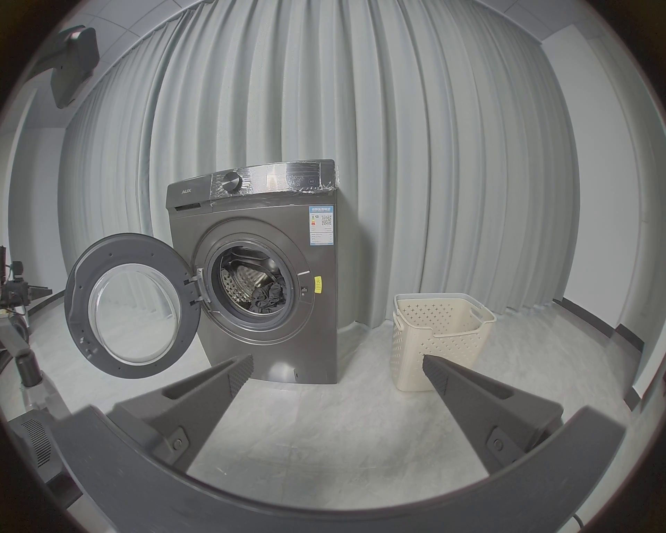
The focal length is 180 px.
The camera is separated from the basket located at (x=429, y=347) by 54 centimetres.
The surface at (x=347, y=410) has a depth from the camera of 57 centimetres.
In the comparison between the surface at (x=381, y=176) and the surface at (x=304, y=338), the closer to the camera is the surface at (x=304, y=338).
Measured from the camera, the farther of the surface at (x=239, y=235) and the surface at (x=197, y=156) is the surface at (x=197, y=156).
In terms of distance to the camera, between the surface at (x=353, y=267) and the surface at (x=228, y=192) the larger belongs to the surface at (x=353, y=267).
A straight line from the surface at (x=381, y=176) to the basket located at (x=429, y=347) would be 78 centimetres long.
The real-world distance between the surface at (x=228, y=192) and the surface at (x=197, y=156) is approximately 69 centimetres.
